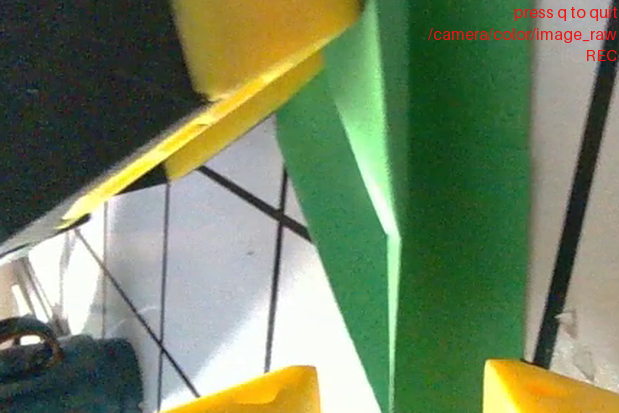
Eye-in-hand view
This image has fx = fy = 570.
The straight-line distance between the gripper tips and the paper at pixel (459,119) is six centimetres.
